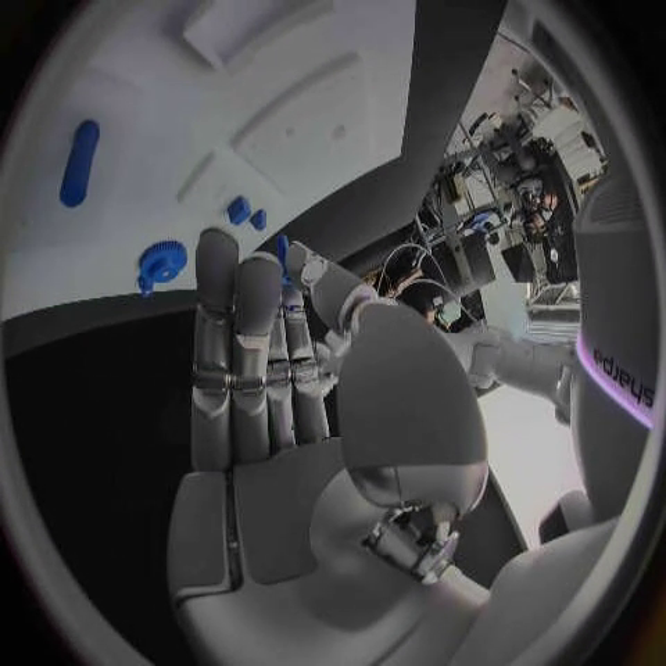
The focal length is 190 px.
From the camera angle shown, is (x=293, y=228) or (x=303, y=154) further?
(x=293, y=228)

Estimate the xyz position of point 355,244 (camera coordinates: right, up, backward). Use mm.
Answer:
(88, 232, -602)

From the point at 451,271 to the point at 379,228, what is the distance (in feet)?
2.851

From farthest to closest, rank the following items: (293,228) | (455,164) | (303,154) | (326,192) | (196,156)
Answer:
(455,164) > (293,228) > (326,192) > (303,154) > (196,156)

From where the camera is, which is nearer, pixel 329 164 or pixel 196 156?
pixel 196 156

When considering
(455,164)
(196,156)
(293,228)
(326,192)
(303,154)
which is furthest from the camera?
(455,164)

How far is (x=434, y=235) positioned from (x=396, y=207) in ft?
2.992

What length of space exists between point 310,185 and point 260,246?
13.5 cm

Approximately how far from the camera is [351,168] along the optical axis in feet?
0.715

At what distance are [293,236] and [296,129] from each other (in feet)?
0.751

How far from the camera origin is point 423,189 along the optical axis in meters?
0.369

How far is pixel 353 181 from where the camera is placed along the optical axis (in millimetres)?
253

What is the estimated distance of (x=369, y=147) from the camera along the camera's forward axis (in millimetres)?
188

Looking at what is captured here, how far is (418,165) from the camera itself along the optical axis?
0.265 m

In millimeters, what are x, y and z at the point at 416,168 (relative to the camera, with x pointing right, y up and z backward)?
(161, 240, -274)

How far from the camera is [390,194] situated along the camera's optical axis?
13.57 inches

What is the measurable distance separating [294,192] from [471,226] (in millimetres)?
1544

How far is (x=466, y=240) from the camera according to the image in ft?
3.509

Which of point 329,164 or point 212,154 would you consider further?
point 329,164

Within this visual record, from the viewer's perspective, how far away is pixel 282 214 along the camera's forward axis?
0.250 meters

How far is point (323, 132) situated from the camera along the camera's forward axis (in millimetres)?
142

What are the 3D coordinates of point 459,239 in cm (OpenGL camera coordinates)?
(86.4, 48.7, -101.0)

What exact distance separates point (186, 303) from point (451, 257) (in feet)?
4.628
